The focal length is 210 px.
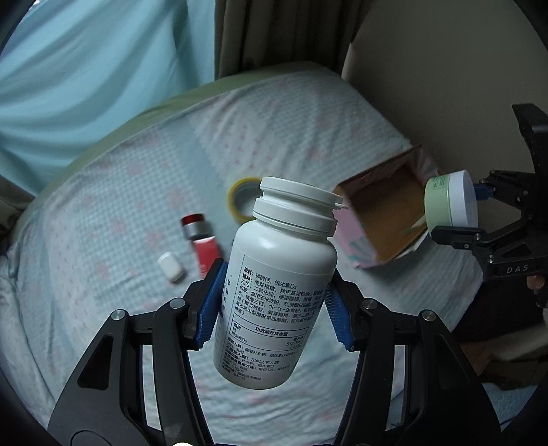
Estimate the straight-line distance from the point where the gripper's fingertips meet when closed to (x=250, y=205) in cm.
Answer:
33.3

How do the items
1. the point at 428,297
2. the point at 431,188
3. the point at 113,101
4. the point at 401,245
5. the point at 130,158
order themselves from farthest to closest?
the point at 113,101 → the point at 130,158 → the point at 428,297 → the point at 401,245 → the point at 431,188

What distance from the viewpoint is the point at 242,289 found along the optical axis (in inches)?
3.22

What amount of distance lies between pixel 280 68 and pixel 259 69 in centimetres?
7.7

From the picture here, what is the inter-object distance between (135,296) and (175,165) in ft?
1.05

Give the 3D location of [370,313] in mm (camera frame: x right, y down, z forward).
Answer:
(37, 39, 68)

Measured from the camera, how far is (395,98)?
0.67 metres

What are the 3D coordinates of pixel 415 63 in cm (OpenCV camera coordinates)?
(51.5, -53.3, 49.3)

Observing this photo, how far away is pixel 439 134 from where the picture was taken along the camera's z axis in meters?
0.58

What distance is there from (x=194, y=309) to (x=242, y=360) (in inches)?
1.50

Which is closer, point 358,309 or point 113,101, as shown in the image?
point 358,309

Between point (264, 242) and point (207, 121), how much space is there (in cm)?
54.7

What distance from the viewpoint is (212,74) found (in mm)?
723

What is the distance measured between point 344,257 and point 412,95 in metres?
0.69

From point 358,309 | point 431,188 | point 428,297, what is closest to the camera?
point 358,309

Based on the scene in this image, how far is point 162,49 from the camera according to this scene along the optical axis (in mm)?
537

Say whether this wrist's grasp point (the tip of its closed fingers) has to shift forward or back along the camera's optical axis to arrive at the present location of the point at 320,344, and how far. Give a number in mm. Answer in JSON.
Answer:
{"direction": "forward", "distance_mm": 228}

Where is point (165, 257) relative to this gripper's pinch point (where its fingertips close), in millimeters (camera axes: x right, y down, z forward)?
(-220, 59, 253)

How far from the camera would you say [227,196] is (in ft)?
1.38

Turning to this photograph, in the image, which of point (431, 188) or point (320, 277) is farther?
point (431, 188)

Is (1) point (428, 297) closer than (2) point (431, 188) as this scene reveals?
No

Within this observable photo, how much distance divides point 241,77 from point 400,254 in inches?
27.70

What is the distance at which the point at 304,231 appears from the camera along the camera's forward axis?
0.08 meters

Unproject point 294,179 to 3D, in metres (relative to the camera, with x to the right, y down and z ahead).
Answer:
(0.048, -0.073, 0.487)

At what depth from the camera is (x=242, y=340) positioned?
81 mm

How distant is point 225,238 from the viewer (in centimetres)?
42.7

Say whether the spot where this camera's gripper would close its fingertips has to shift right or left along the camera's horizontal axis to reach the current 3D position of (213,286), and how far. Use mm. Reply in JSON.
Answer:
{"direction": "left", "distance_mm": 27}
